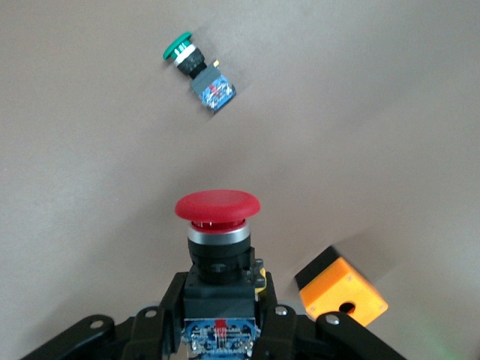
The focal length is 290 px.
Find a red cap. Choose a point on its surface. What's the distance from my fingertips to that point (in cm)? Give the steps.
Where the fingertips would meet: at (222, 286), depth ≈ 16.4 cm
Red cap: at (214, 210), depth ≈ 12.9 cm
Ahead = object depth - fingertip depth = 12.9 - 16.4 = -3.5 cm
Right of the fingertips ≈ -0.1 cm
Down from the fingertips ≈ -4.7 cm
Straight-line distance = sqrt(ahead^2 + right^2 + down^2) = sqrt((-3.5)^2 + (-0.1)^2 + (-4.7)^2) = 5.9 cm
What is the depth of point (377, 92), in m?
0.334
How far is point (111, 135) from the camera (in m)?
0.333
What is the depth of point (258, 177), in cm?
35.9
